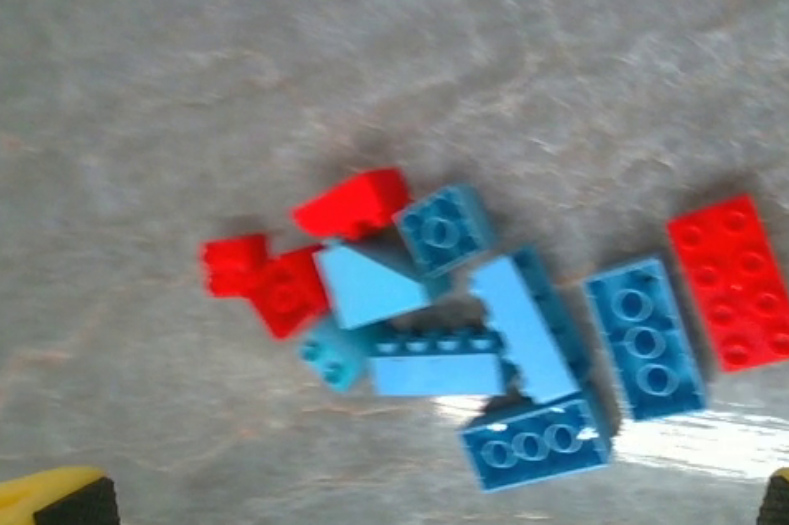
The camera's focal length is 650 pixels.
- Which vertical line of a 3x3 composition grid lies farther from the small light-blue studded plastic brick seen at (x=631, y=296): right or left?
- Left.
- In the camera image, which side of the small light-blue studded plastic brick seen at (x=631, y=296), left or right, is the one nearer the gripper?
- Left.
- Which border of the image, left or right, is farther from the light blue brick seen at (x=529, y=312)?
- Left.
